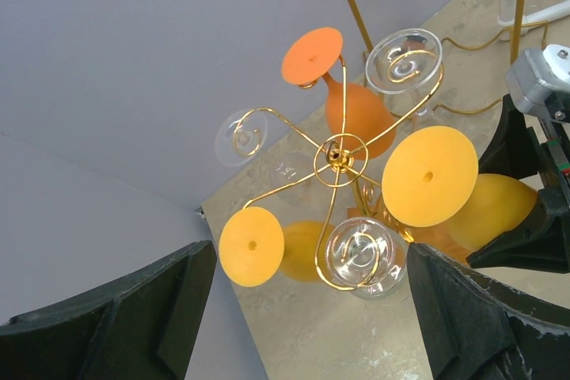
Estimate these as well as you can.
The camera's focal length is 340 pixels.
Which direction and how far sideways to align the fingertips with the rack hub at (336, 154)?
right 17 mm
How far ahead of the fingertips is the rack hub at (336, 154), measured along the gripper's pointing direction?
169 mm
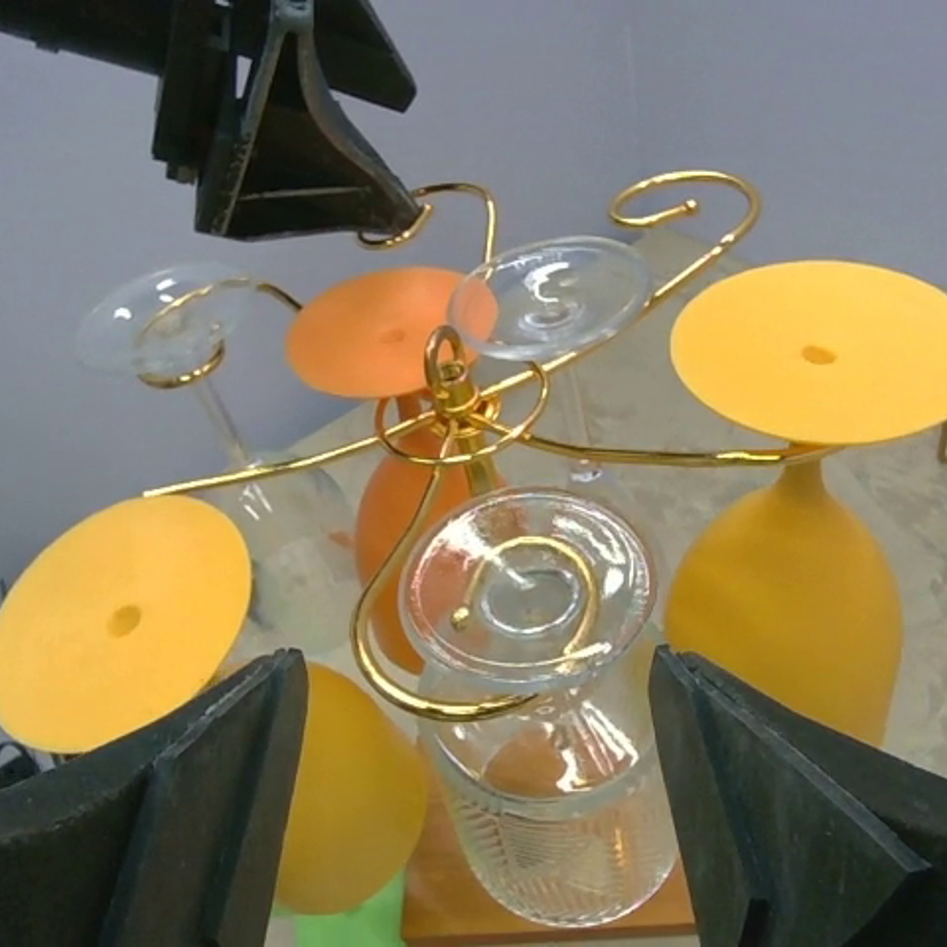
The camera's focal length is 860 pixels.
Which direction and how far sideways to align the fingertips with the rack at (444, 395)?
left 10 mm
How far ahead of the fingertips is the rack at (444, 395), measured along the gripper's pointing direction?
135 mm
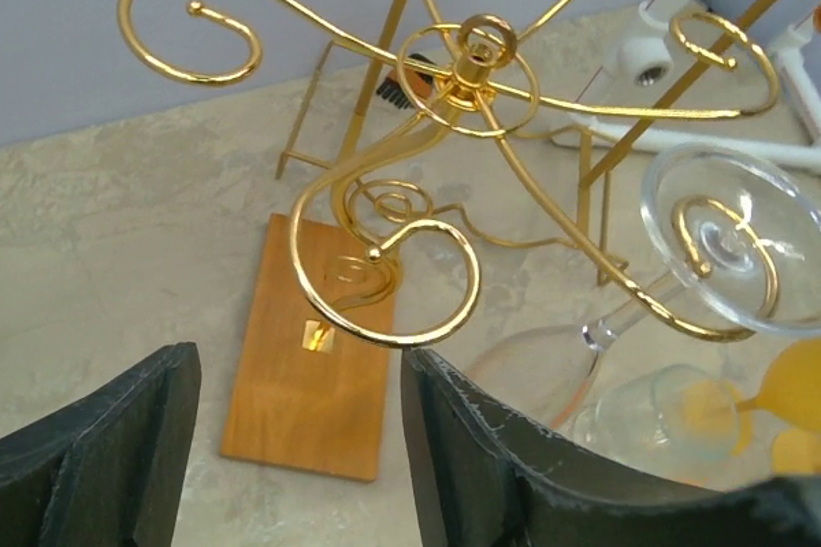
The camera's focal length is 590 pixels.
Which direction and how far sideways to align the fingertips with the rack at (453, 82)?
right 55 mm
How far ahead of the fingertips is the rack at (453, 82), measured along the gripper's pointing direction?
119 mm
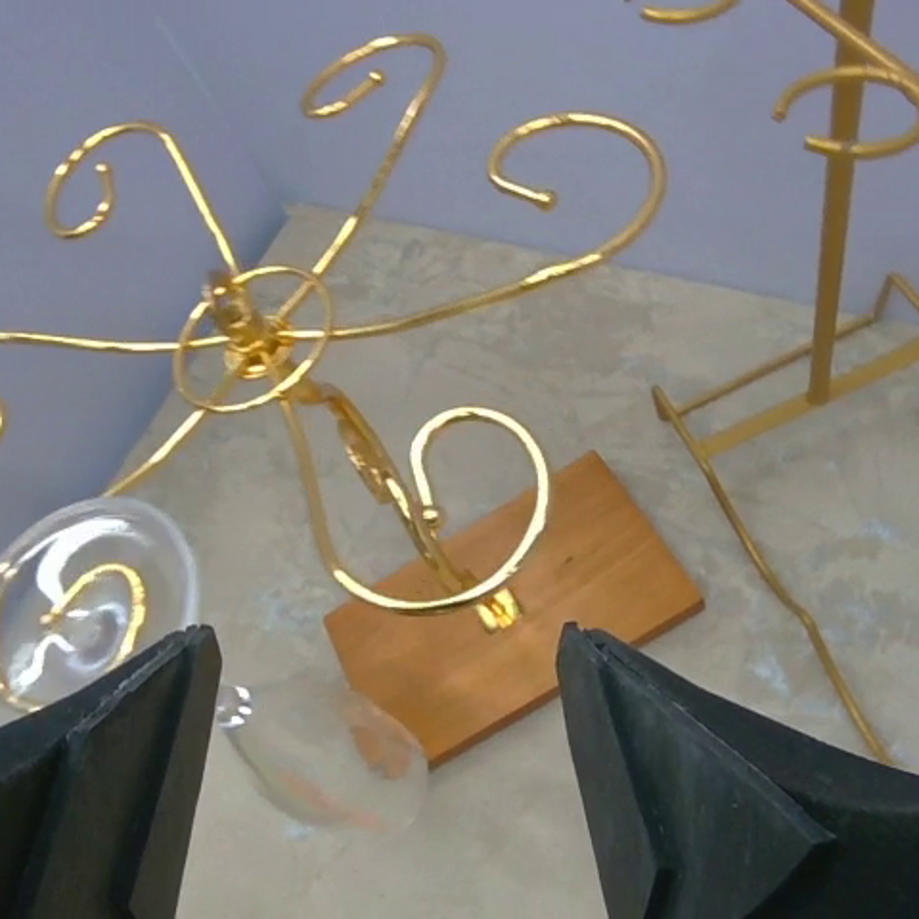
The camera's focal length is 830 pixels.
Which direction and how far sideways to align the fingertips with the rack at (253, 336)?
left 42 mm
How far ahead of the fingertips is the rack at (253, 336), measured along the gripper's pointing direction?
138 mm
